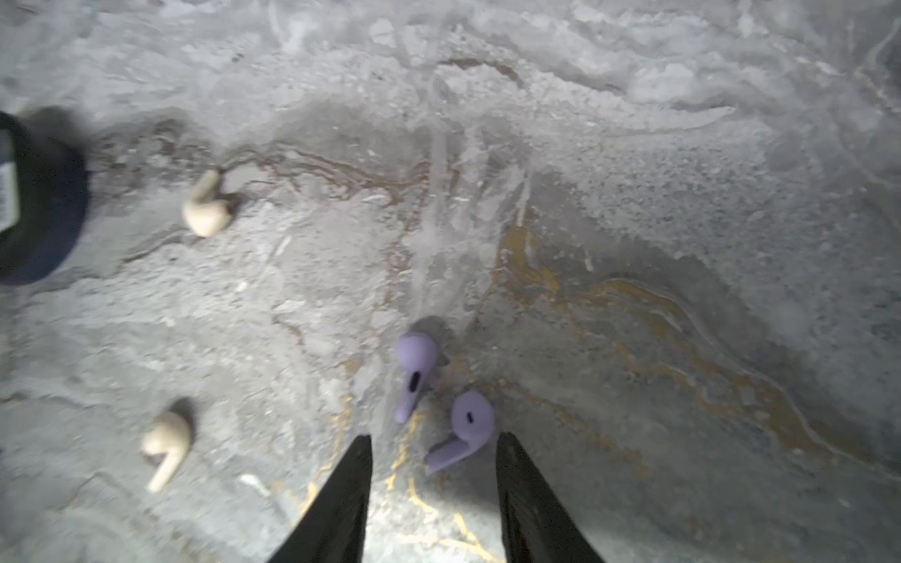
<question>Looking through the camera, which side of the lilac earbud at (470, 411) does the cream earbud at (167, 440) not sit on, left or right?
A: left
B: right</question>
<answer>B</answer>
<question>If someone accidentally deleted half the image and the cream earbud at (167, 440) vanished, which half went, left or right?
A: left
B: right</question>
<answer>A</answer>
